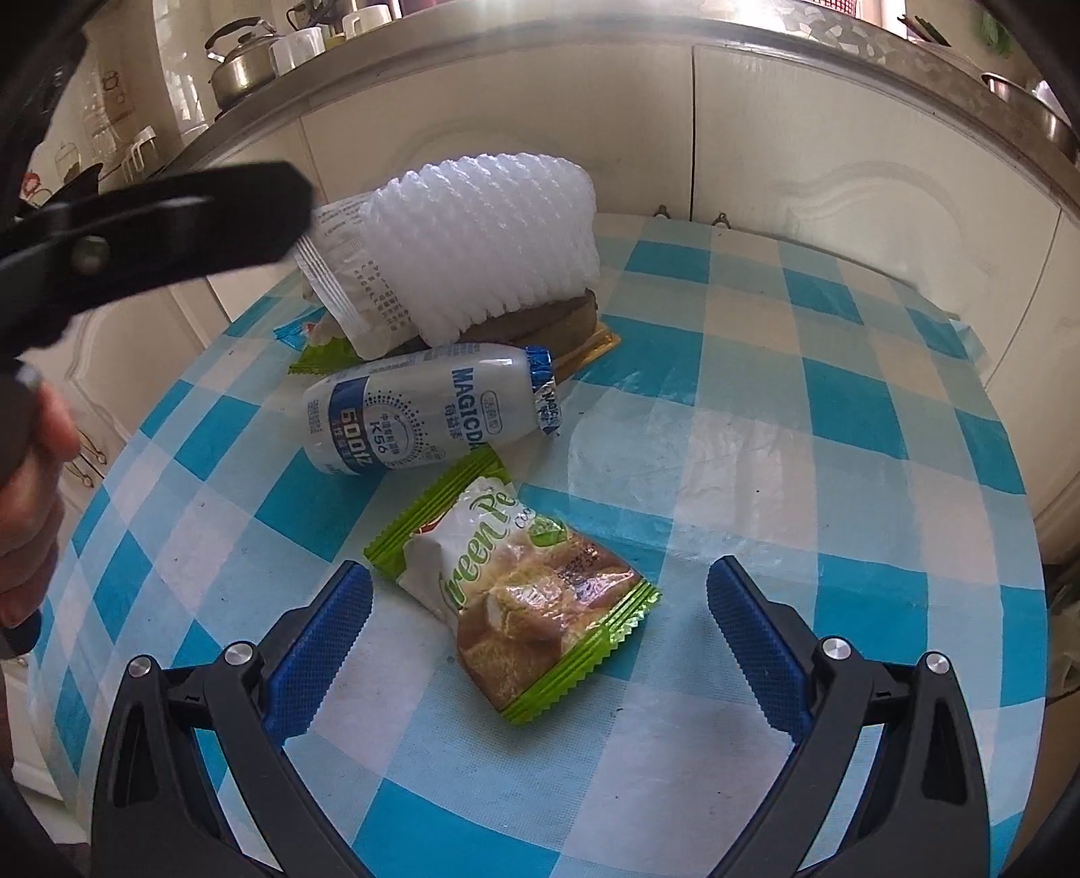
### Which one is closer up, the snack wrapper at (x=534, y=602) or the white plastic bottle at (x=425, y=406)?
The snack wrapper

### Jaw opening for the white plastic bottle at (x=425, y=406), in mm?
About 38mm

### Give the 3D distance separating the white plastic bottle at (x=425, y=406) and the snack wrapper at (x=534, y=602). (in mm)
About 70mm

